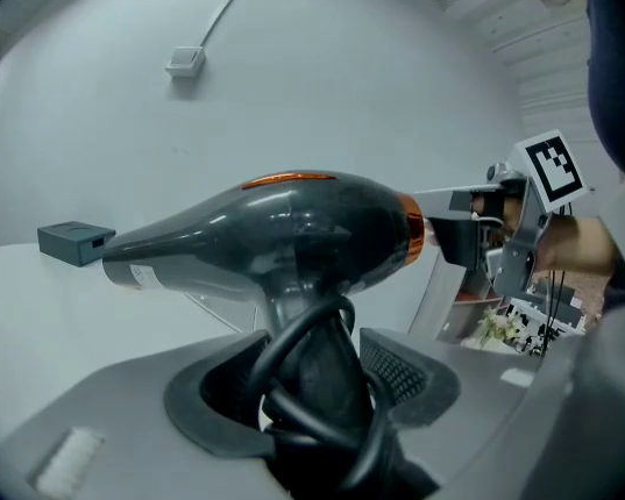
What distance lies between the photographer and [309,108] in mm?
414

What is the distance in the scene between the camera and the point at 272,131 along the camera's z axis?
16.32 inches

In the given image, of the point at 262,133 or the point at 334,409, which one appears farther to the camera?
the point at 262,133

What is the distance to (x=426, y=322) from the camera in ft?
1.945

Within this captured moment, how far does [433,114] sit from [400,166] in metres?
0.295

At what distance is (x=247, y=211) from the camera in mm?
84

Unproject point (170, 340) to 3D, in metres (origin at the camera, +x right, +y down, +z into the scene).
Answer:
(-0.602, 0.382, 0.584)

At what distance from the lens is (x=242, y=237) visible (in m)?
0.085

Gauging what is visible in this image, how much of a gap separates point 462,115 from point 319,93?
2.189 feet

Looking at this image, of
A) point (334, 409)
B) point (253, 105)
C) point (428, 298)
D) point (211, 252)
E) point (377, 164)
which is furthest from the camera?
point (428, 298)

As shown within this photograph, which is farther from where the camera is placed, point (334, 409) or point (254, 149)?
point (254, 149)

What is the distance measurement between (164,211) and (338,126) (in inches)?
21.55

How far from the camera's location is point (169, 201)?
39.9 centimetres

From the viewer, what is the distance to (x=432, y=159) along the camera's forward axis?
20.80 inches

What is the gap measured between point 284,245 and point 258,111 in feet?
1.641

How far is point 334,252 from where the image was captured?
8.8cm

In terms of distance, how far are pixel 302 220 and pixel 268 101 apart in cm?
51.0

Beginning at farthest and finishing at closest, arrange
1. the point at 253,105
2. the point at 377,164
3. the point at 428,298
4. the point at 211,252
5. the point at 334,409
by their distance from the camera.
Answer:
the point at 428,298 → the point at 377,164 → the point at 253,105 → the point at 211,252 → the point at 334,409

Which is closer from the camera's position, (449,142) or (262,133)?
(262,133)

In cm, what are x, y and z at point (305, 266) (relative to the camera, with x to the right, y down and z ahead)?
(-0.4, 0.9, 8.9)

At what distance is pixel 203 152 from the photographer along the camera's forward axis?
39.0 cm

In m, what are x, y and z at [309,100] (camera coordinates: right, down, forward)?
(-0.013, -0.424, 0.407)
